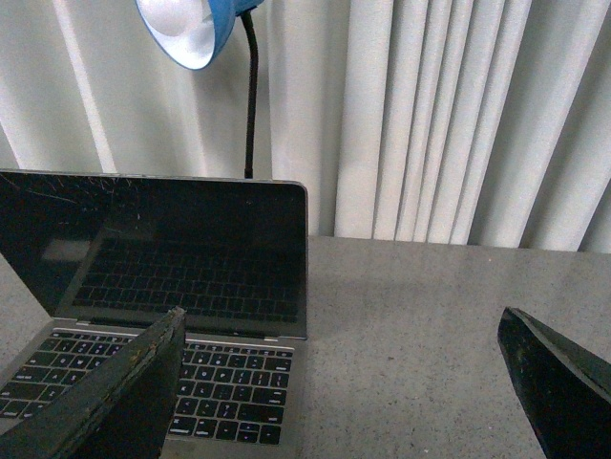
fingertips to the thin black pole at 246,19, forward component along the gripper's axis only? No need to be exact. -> Approximately 16in.
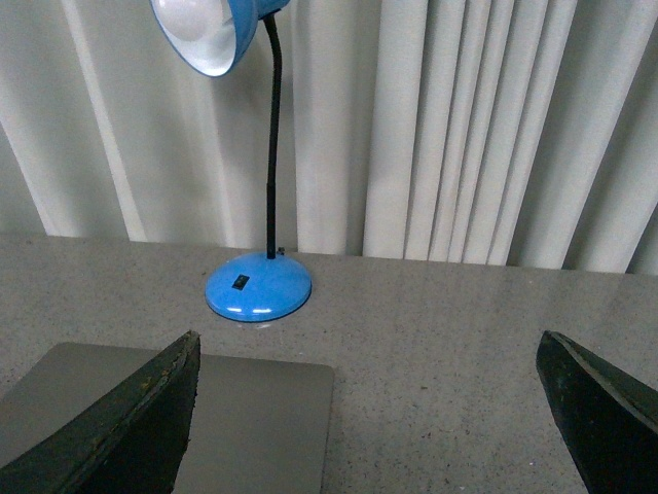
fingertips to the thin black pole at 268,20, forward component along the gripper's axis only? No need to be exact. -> Approximately 16in.
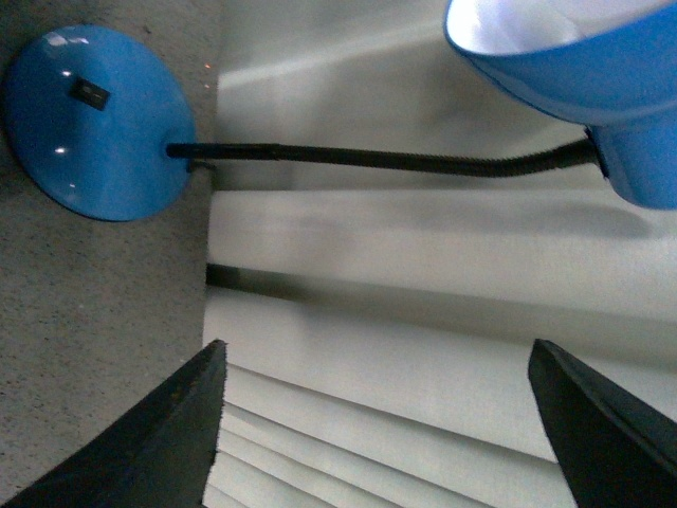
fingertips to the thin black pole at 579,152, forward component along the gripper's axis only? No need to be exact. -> Approximately 4in.
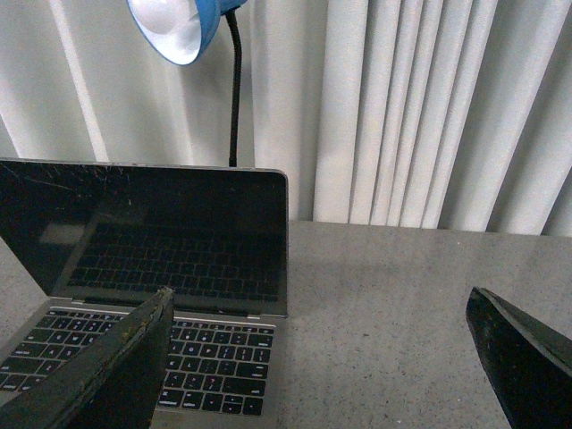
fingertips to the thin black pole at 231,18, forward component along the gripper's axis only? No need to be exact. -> Approximately 16in.
